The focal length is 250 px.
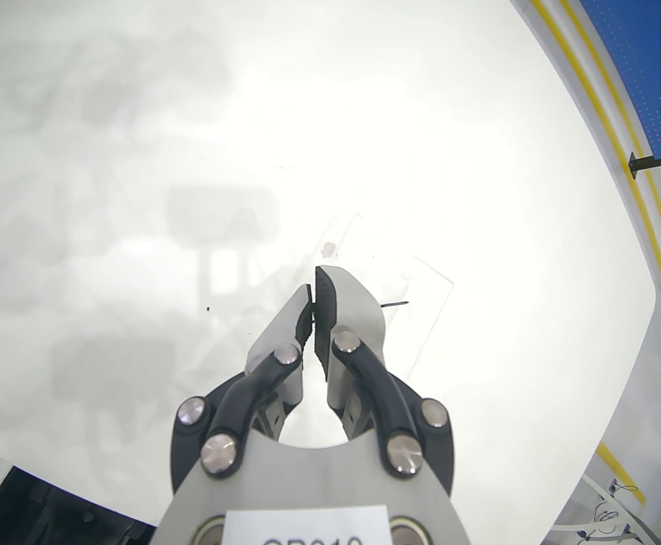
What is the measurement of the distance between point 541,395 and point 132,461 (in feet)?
1.418

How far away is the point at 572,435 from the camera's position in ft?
1.097

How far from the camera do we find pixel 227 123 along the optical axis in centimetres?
17.3

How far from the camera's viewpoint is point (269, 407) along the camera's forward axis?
76mm

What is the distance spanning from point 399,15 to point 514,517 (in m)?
0.598

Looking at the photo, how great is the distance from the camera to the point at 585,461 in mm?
353

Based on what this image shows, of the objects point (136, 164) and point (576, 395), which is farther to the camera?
point (576, 395)

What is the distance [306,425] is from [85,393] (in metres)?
0.154

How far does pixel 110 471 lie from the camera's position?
0.520ft

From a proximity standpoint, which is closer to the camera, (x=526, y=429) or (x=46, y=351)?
(x=46, y=351)

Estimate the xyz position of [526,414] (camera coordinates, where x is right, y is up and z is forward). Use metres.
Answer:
(0.253, -0.174, 0.295)

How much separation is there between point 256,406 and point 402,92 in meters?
0.265

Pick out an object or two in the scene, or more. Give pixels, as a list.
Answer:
- clear plastic sheet (413, 299)

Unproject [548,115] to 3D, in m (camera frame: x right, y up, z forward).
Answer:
(0.278, 0.194, 0.279)

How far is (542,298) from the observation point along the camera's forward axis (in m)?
0.293

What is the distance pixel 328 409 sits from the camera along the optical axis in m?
0.209

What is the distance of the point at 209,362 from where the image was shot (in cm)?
17.7
